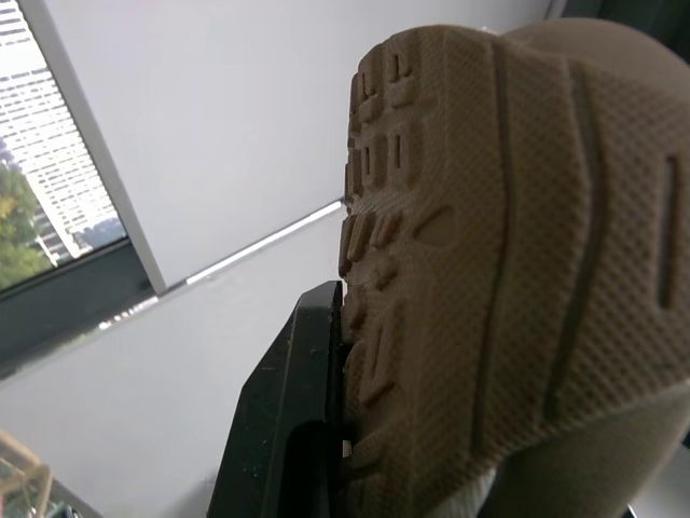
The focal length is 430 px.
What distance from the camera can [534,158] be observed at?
0.175 feet

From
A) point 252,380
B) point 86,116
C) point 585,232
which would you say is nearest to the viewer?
point 585,232

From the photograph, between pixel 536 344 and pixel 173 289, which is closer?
pixel 536 344

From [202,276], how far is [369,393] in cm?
103.1

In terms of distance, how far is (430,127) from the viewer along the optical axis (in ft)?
0.218

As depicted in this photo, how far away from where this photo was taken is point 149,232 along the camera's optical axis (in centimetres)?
90.5

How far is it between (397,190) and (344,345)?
29 mm

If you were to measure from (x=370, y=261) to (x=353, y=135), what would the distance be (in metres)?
0.037

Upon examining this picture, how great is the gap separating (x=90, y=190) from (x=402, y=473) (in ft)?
3.191

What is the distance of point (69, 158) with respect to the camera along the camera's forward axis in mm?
814

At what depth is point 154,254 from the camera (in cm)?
93.6

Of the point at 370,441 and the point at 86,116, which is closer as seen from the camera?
the point at 370,441

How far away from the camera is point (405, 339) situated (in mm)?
61

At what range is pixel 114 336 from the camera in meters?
0.891

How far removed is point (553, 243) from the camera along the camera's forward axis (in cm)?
5.1

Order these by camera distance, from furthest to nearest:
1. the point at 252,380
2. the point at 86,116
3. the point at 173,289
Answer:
the point at 173,289 > the point at 86,116 > the point at 252,380

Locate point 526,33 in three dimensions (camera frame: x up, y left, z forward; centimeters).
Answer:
(3.4, -2.7, 6.5)

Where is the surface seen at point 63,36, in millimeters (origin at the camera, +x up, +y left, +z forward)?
(339, 435, 645)

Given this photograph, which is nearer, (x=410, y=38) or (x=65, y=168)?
(x=410, y=38)

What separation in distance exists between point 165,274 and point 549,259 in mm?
1031

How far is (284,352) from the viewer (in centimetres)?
7.5

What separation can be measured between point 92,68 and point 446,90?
81.9 cm

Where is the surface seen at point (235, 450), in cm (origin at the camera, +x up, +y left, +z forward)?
(-2.7, 1.6, 6.1)
